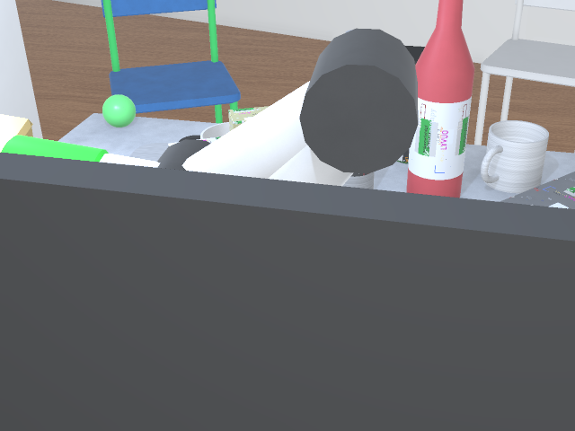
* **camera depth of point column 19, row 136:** 59.1 cm
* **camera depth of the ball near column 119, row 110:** 123.2 cm
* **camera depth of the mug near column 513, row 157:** 100.8 cm
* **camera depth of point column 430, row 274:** 23.2 cm
